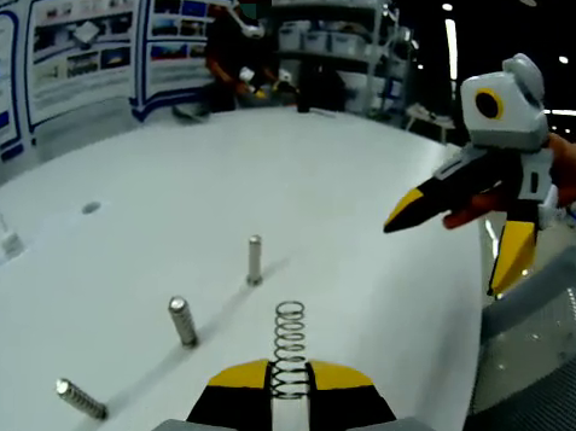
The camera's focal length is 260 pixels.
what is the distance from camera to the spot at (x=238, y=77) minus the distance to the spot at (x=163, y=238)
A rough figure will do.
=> Approximately 1.0 meters
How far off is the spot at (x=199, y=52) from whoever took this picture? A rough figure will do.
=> Approximately 2.0 meters
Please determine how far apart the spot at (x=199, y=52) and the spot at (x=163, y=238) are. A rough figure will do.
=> Approximately 2.4 meters
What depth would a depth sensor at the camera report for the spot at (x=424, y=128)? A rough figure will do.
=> Approximately 4.6 meters
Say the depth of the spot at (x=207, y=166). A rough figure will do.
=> Approximately 0.5 meters
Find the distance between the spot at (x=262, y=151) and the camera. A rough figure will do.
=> Approximately 0.7 meters
